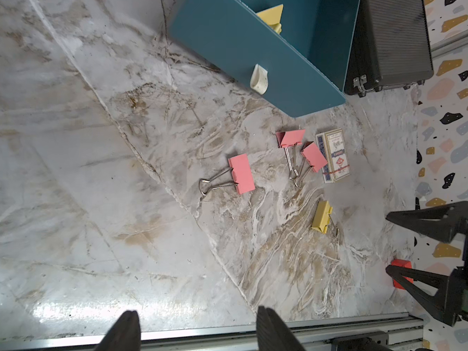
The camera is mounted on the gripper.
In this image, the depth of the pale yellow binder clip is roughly 16.1 in.
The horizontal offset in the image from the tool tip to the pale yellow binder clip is 8.4 in right.
